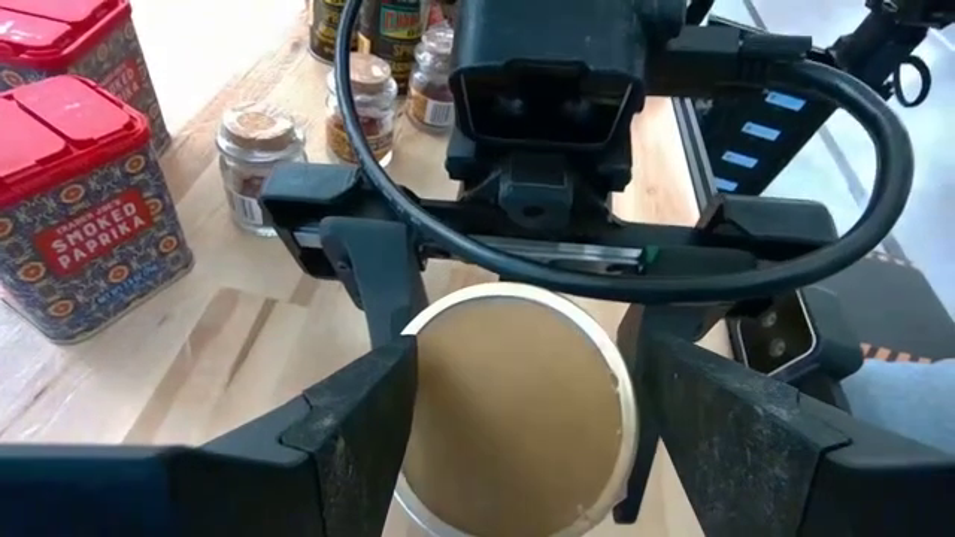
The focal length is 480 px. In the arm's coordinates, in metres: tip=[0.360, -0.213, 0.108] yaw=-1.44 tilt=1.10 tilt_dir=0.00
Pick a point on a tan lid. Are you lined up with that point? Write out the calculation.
Tan lid: pixel (515, 403)
Where the gripper would land, going straight down: (525, 356)
Gap right in the image ≈ -0.001 m
Gap up in the image ≈ -0.009 m
Image right, in the arm's axes = (cos(yaw), sin(yaw)) = (cos(-1.44), sin(-1.44)) = (0.130, -0.991)
Image up, in the arm's axes = (-sin(yaw), cos(yaw)) = (0.991, 0.130)
Move = gap right × image right + gap up × image up = -0.001 × (0.130, -0.991) + (-0.009) × (0.991, 0.130) = (-0.009, 0.000) m
Goal = tip + move = (0.360, -0.213) + (-0.009, 0.000) = (0.351, -0.213) m
Distance to move = √((-0.009)² + 0.000²) = 0.009 m
Lined up (within 0.02 m)? 0.009 < 0.02, so yes
